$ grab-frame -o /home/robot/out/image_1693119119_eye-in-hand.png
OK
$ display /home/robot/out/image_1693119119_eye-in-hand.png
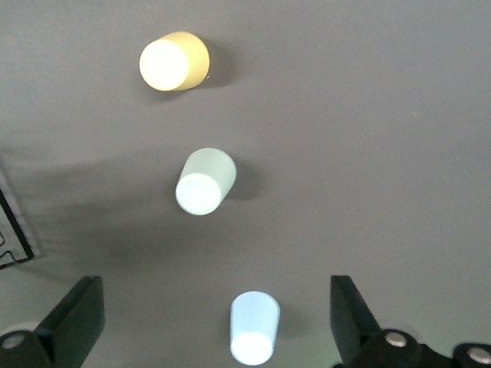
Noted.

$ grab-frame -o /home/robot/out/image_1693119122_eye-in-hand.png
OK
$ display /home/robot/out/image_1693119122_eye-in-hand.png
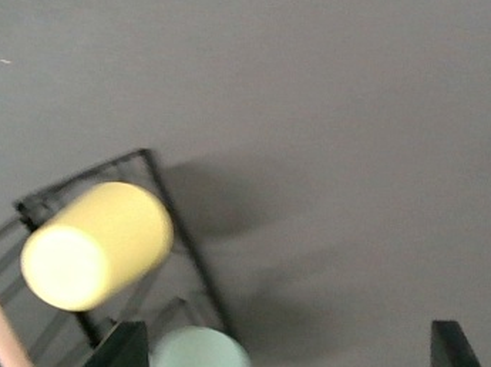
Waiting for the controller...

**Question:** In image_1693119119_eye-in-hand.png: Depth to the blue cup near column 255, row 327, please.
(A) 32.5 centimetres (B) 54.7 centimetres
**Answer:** B

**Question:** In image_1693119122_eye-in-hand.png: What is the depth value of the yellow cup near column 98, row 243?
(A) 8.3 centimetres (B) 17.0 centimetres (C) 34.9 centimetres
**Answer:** C

